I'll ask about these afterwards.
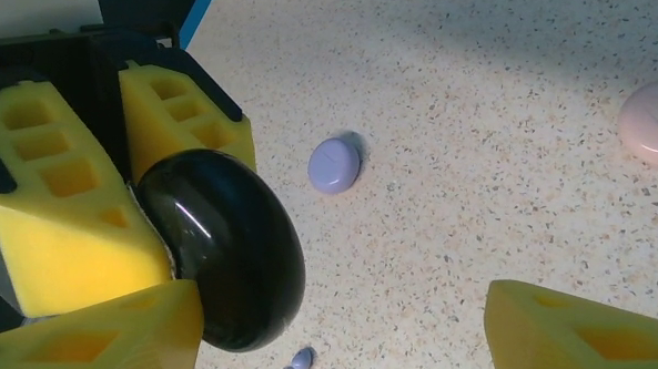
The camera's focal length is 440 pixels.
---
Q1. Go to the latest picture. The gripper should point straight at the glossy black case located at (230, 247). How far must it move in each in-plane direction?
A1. 0.023 m left, then 0.014 m up.

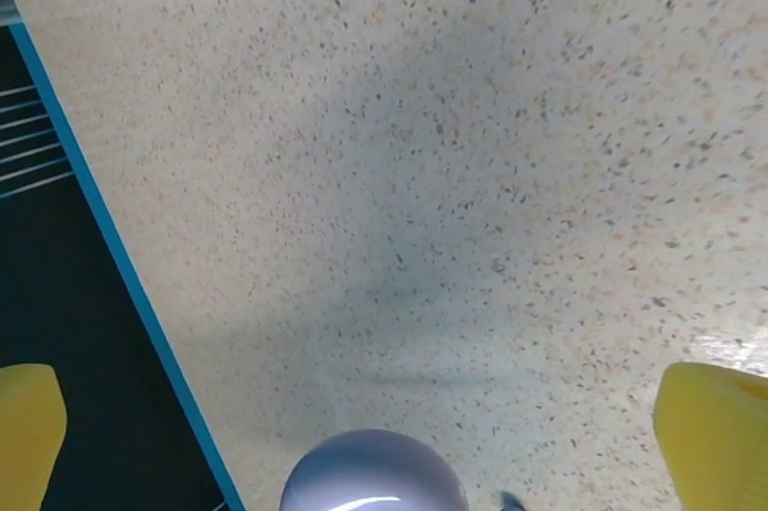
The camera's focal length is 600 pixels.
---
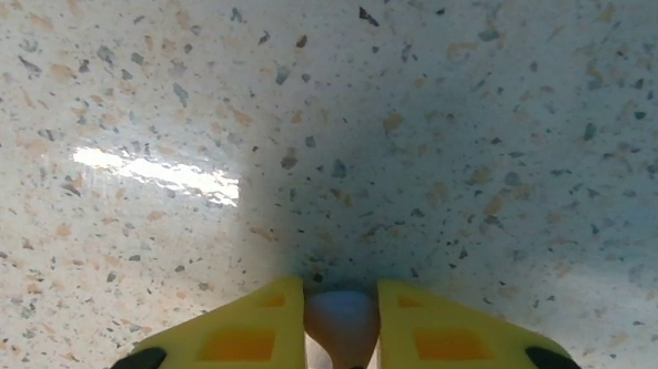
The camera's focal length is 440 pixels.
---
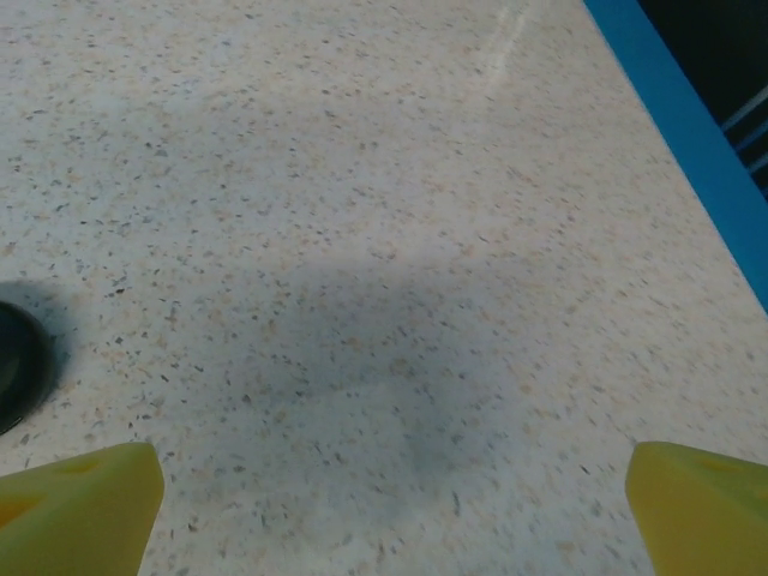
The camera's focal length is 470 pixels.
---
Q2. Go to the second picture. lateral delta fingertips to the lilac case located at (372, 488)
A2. 0.004 m right.

